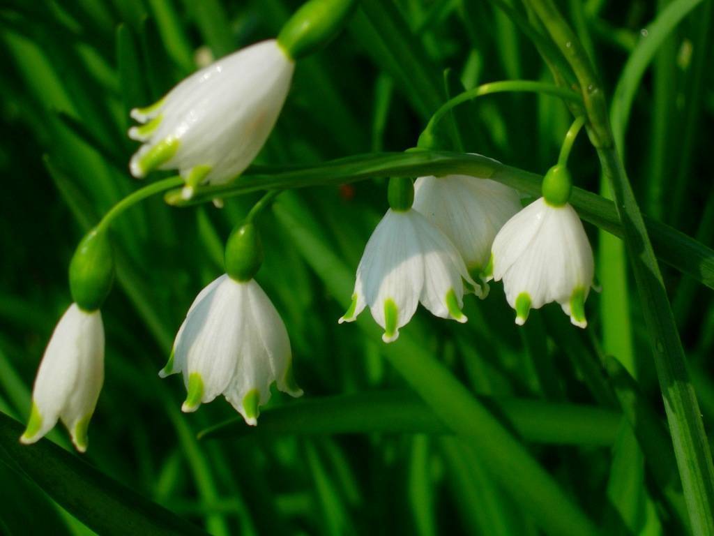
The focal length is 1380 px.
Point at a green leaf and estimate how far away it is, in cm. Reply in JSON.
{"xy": [424, 419], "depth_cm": 20.3}
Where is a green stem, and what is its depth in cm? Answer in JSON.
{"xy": [494, 90], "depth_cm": 15.7}
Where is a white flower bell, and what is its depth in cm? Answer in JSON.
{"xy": [214, 116], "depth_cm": 14.1}
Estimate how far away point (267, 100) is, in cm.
14.3
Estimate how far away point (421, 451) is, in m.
0.247
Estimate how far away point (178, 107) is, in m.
0.142
